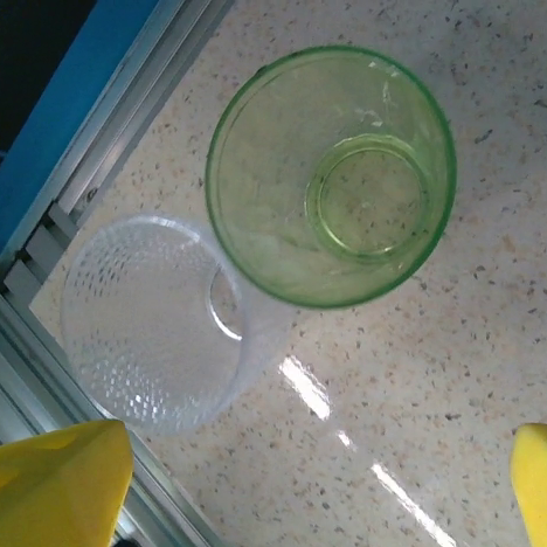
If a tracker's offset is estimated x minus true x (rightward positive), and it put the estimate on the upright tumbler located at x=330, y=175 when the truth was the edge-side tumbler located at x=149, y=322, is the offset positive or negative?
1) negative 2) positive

2

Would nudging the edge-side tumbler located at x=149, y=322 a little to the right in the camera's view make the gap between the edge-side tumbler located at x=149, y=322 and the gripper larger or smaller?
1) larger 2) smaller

2

